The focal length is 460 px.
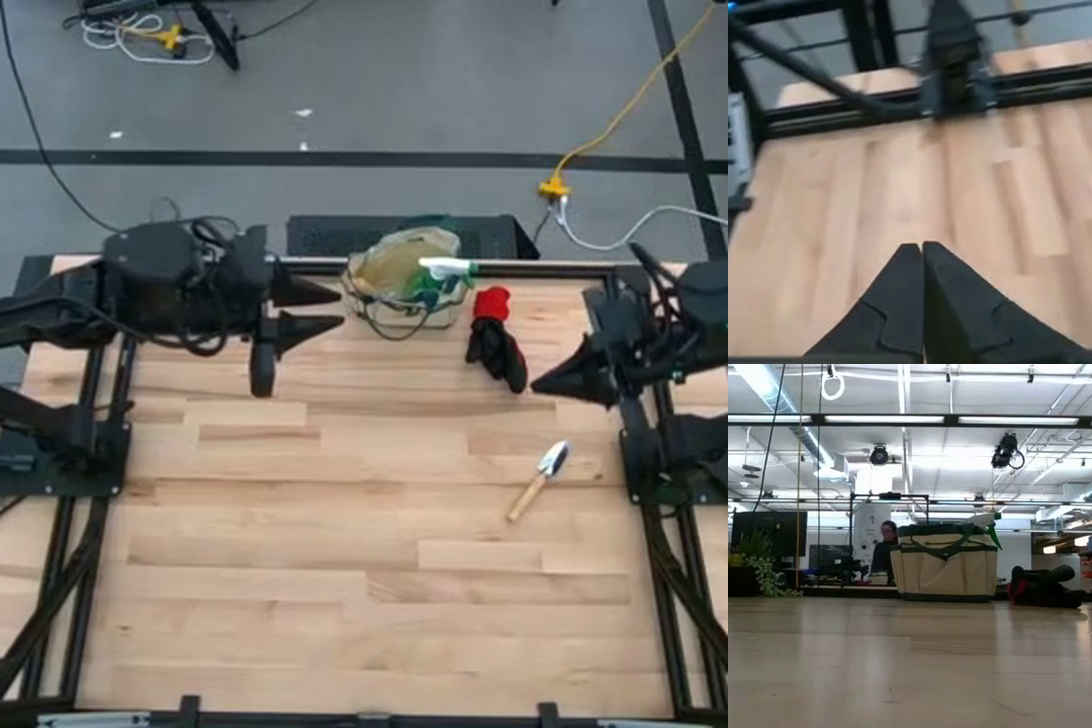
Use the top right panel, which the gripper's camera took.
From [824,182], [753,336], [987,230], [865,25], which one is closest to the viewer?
[753,336]

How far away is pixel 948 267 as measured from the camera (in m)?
0.090

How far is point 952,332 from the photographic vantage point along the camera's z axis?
0.076 m

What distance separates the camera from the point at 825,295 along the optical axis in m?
0.569

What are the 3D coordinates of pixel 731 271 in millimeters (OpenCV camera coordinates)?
(-253, 126, 622)

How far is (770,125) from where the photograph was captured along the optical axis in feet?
2.739

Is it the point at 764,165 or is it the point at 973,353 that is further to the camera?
the point at 764,165

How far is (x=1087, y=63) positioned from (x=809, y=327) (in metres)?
0.633

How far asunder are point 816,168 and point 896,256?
0.674m

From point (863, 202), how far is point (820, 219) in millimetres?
67

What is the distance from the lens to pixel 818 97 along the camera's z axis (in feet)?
2.895

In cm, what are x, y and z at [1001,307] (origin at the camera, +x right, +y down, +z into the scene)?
(1.5, 2.0, 7.4)

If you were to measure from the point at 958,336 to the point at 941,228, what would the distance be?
55.1cm

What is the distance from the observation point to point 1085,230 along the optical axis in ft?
1.919

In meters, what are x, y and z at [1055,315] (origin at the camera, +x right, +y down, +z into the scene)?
(0.159, 0.148, 0.510)

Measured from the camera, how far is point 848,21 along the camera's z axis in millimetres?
1204

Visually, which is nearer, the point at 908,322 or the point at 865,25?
the point at 908,322

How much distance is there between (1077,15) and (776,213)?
2599mm

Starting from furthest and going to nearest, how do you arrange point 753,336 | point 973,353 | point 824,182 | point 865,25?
point 865,25
point 824,182
point 753,336
point 973,353

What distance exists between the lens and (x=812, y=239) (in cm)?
64.0

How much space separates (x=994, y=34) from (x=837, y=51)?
38.63 inches

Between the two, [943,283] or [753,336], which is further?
[753,336]

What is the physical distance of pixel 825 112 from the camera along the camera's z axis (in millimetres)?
839
